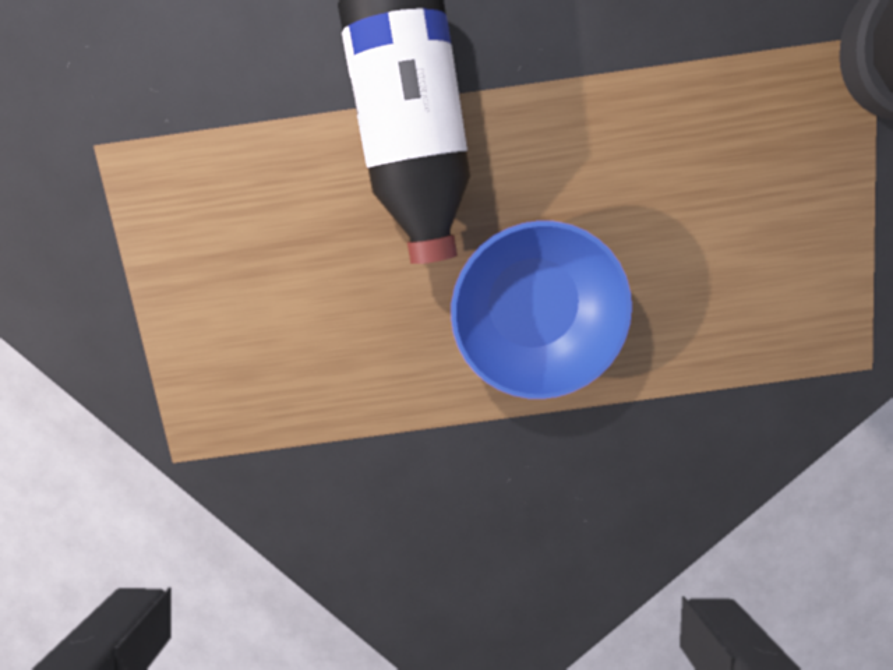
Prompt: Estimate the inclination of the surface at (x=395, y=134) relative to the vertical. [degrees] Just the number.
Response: 72

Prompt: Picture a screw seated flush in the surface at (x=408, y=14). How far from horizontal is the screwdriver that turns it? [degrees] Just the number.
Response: 73

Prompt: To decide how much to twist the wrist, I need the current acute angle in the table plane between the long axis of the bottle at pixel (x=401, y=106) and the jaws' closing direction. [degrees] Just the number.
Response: 79

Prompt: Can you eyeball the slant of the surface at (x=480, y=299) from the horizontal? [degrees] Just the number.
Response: 36

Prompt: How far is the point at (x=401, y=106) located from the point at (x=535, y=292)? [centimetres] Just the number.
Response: 15

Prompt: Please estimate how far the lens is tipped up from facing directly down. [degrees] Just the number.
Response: 13

